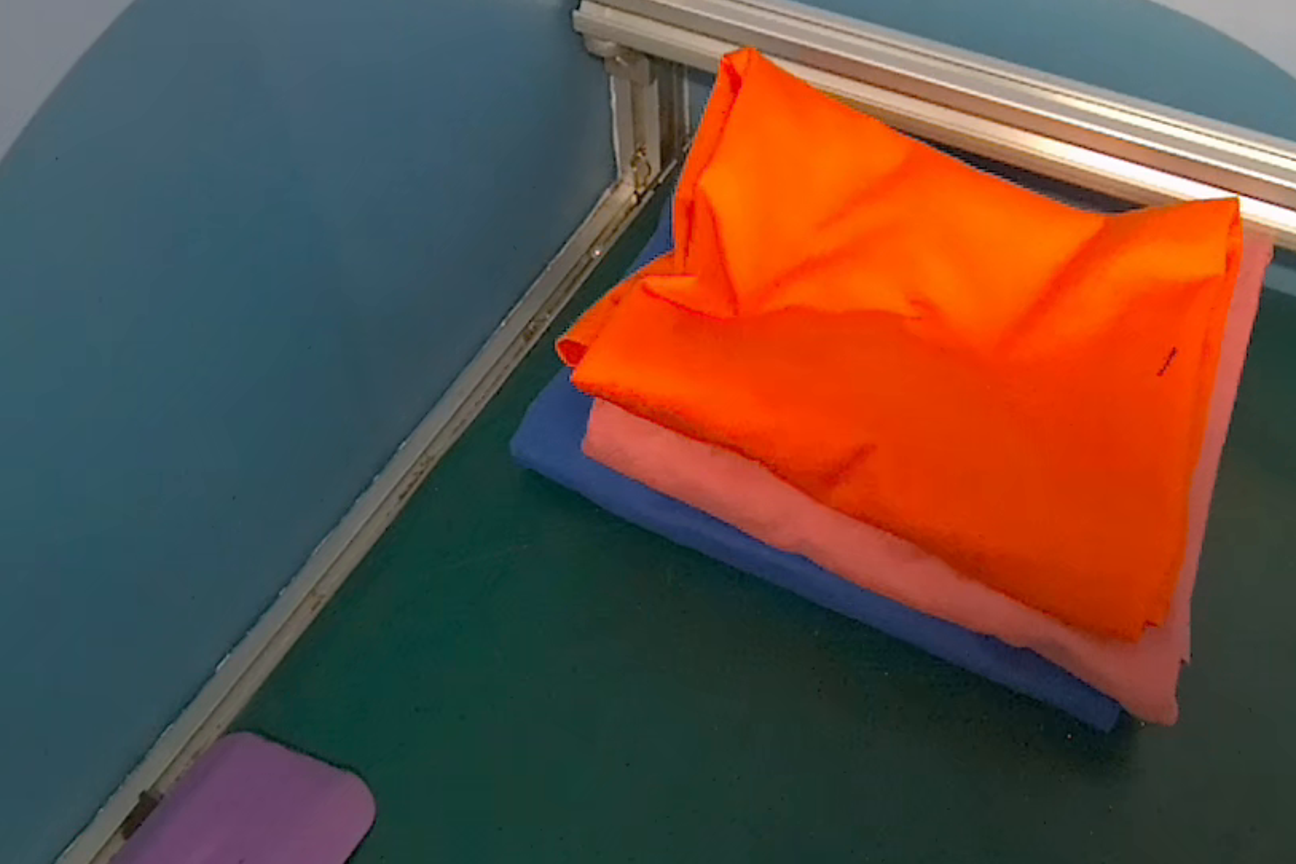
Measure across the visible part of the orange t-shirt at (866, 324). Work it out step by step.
Real size ≈ 19.9 cm
Edge pixels: (658, 260), (1200, 428)
Size in the image = √((1200 - 658)² + (428 - 260)²) = 567 px
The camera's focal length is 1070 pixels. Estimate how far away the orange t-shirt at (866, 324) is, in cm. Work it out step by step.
Distance from the camera = focal length × real size / size in the image = 1070 × 19.9 / 567 = 37.6 cm
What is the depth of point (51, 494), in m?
0.34
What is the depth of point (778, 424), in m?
0.37
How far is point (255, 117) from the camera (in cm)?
36.1
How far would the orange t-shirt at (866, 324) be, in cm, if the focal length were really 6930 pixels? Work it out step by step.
Distance from the camera = focal length × real size / size in the image = 6930 × 19.9 / 567 = 243.2 cm
